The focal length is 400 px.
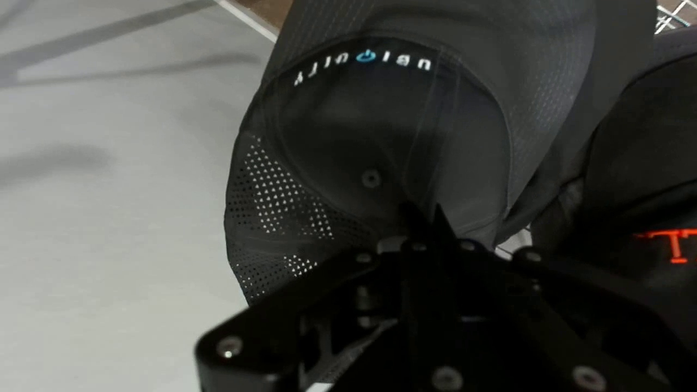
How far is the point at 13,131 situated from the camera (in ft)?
1.591

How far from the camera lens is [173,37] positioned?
2.836 ft

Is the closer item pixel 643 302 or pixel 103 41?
pixel 643 302

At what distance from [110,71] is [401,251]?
71.7 centimetres

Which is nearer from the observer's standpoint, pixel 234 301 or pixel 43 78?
pixel 234 301

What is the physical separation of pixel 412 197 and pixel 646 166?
0.608 ft

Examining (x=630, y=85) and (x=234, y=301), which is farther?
(x=234, y=301)

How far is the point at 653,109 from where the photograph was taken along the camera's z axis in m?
0.250

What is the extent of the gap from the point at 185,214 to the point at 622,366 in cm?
55.2

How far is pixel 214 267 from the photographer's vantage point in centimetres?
52.0

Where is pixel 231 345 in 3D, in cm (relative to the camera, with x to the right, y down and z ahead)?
(-2.6, 3.2, 8.6)

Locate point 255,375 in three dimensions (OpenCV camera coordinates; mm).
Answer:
(-20, 38, 84)

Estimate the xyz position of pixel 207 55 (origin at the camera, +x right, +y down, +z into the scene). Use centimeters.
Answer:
(-32.5, -31.8, 90.0)

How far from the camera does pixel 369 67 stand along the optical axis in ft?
0.552

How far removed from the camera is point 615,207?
0.274 metres

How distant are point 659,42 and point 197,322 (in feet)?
1.590

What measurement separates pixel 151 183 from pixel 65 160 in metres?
0.100

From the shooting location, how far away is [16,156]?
466 millimetres

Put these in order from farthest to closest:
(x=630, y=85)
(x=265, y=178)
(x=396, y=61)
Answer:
(x=630, y=85) > (x=265, y=178) > (x=396, y=61)

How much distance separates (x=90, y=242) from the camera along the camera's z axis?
0.447 m

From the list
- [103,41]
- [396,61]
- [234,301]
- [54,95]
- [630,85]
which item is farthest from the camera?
[103,41]

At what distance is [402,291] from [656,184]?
242mm

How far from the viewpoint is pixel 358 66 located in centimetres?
16.9
